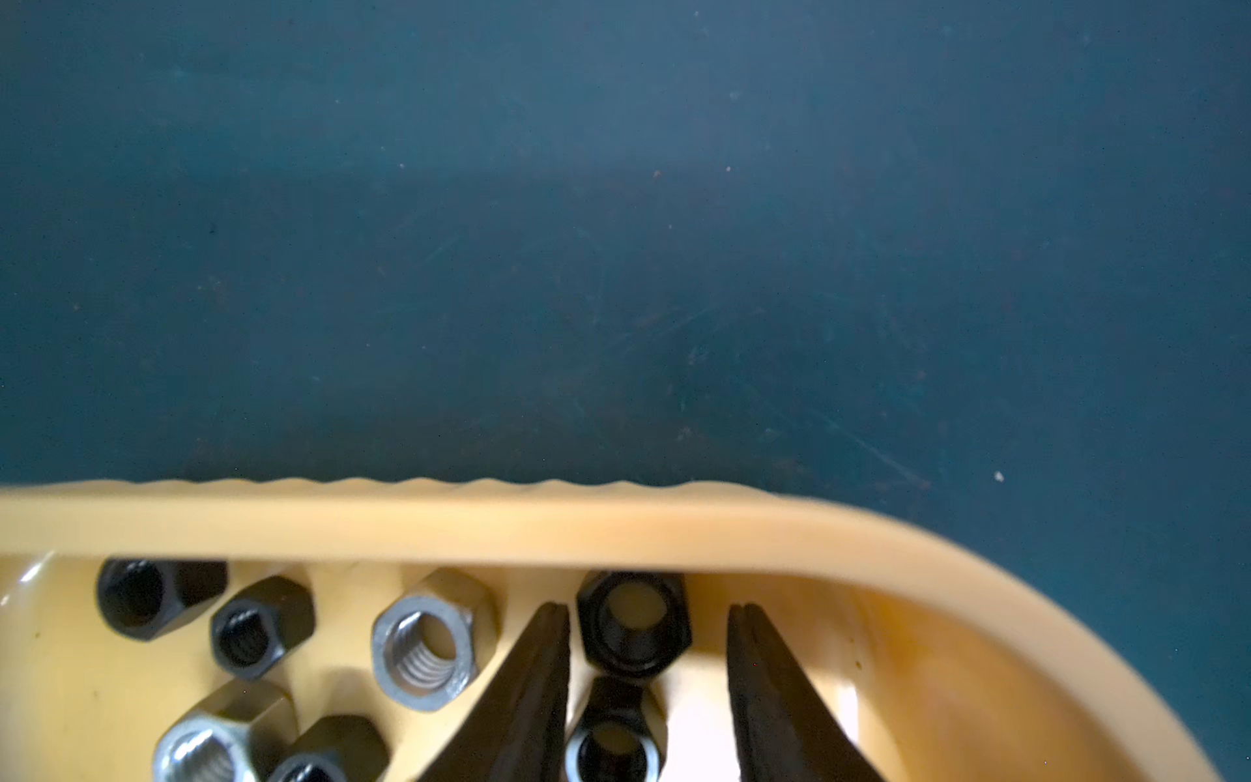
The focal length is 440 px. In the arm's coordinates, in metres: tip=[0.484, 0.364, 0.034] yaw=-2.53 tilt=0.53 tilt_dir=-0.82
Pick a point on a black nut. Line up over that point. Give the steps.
Black nut: pixel (632, 627)
Where the gripper would land: (643, 624)
Gap right in the image ≈ -0.002 m
Gap up in the image ≈ -0.001 m
Image right, in the arm's axes = (cos(yaw), sin(yaw)) = (cos(-2.53), sin(-2.53)) = (-0.819, -0.574)
Image up, in the arm's axes = (-sin(yaw), cos(yaw)) = (0.574, -0.819)
Move = gap right · image right + gap up · image up = -0.002 · (-0.819, -0.574) + (-0.001) · (0.574, -0.819) = (0.001, 0.002) m
Goal = tip + move = (0.484, 0.364) + (0.001, 0.002) = (0.485, 0.366) m
Length of the move = √(0.001² + 0.002²) = 0.002 m
Lined up before moving (within 0.02 m)? 0.002 < 0.02, so yes
